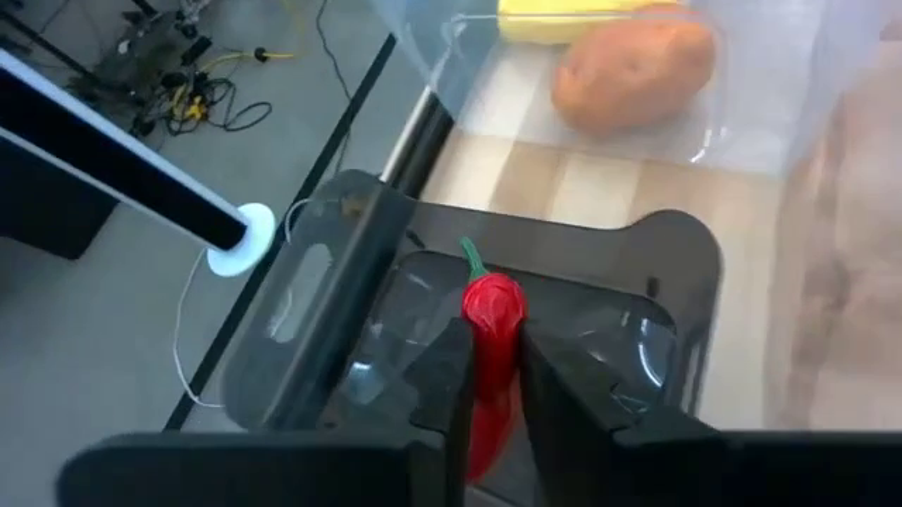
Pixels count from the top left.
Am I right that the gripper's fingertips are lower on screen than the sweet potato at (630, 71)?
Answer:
Yes.
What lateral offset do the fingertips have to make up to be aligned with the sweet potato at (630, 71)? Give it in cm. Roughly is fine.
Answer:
Estimate: 7 cm right.
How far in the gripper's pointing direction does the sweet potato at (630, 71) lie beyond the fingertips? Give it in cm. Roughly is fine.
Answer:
Approximately 13 cm.
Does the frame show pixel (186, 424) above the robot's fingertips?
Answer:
No.
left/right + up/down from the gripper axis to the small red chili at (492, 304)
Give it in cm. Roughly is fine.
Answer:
The offset is 0 cm left and 1 cm up.
